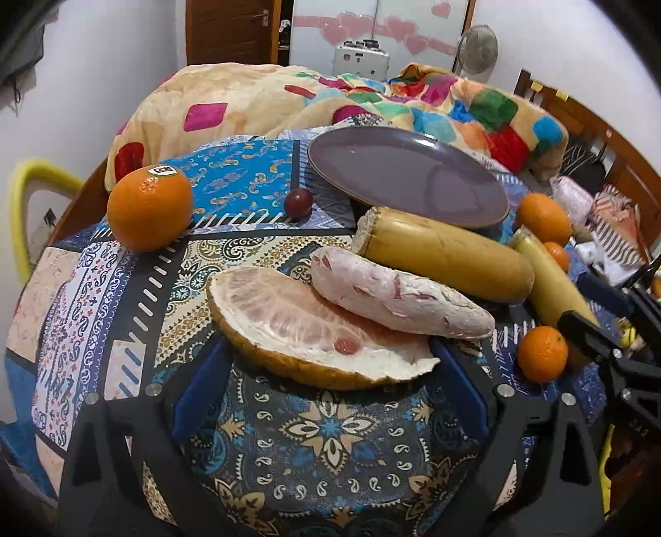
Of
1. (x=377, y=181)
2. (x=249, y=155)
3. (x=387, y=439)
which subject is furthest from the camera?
(x=249, y=155)

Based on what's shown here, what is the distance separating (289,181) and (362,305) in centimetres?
14.7

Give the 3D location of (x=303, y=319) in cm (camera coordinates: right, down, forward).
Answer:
(-1.2, 2.2, 10.3)

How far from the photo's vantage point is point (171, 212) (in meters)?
0.133

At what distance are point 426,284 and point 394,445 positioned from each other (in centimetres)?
7.1

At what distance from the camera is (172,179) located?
131 mm

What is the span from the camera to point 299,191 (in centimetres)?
17.2

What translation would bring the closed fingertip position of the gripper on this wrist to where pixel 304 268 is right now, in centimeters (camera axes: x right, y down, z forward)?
(-1.5, -3.4, 1.7)

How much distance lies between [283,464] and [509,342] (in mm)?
136

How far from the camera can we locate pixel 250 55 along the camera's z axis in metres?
1.676

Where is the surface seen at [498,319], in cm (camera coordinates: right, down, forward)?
(10.4, 3.3, 13.1)

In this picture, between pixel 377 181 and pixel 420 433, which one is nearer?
pixel 420 433

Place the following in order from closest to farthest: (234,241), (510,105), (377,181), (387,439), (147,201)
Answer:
(387,439), (147,201), (234,241), (377,181), (510,105)

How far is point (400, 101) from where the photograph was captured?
0.555m

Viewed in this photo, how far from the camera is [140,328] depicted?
109 mm

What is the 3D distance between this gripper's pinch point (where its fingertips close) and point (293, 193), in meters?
0.099

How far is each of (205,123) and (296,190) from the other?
0.389m

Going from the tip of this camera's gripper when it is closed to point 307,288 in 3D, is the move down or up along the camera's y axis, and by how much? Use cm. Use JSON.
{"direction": "up", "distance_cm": 2.5}

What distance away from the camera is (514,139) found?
46.5 cm

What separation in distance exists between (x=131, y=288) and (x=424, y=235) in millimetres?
178

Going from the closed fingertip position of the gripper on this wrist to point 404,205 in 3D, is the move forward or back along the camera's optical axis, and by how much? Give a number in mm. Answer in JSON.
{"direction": "forward", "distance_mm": 53}

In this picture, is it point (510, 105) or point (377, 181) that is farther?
point (510, 105)

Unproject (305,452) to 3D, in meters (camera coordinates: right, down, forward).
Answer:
(-0.011, 0.076, 0.082)

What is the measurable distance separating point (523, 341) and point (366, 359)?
9.4 cm

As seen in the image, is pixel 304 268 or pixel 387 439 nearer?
pixel 387 439

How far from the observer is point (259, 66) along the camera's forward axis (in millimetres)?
664

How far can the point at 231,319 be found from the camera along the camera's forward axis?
97mm
